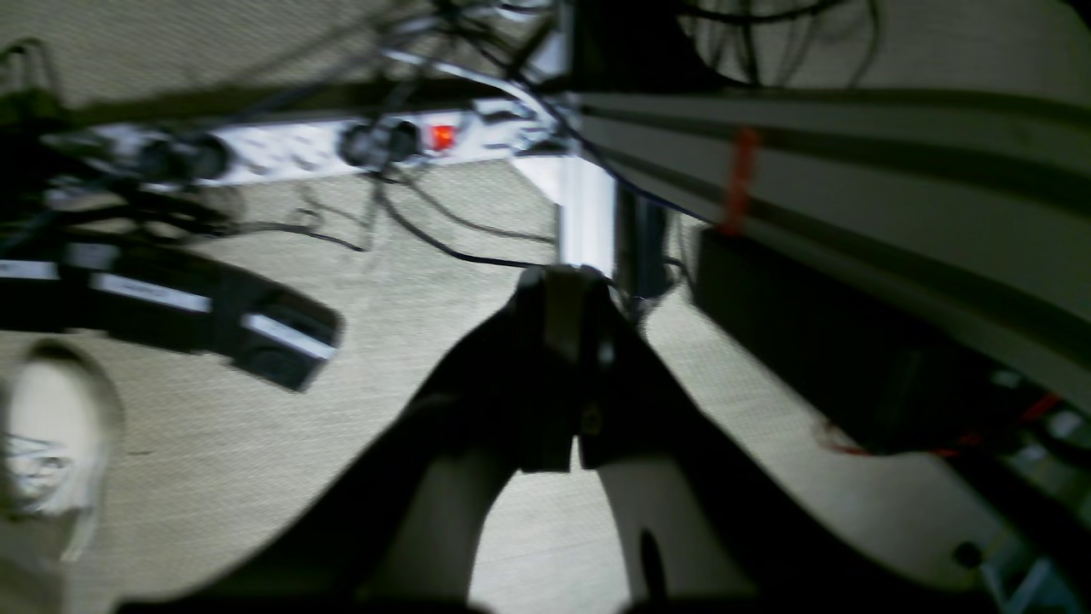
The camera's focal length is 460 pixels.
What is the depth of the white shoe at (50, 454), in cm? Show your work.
True size ≈ 21.1 cm
Endpoints: (35, 518), (75, 351)
Size in pixels = sqrt((75 - 35)^2 + (518 - 351)^2) = 172 px
Depth = focal length * true size / size in pixels = 460 * 21.1 / 172 = 56.4 cm
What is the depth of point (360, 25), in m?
0.51
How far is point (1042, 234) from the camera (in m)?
0.12
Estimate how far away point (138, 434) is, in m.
0.63
